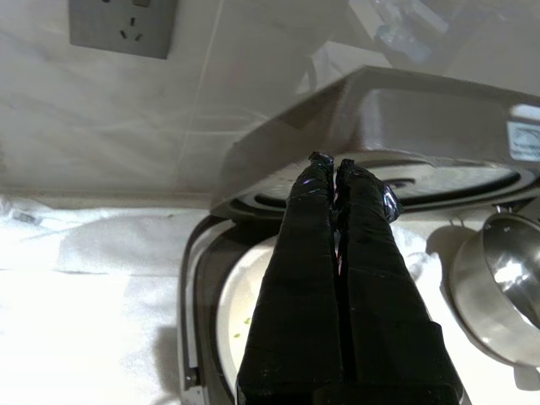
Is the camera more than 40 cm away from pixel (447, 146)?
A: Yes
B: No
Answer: B
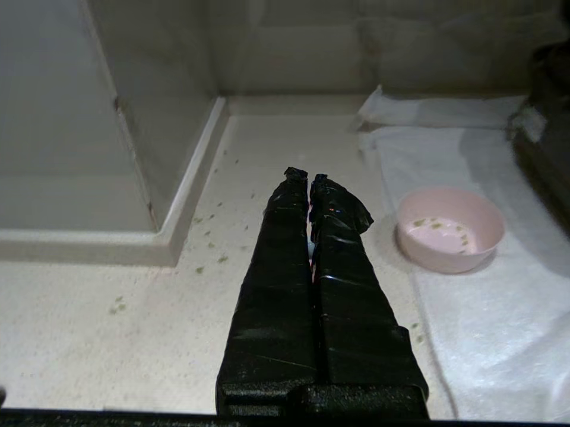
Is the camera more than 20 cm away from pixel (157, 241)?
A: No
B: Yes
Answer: B
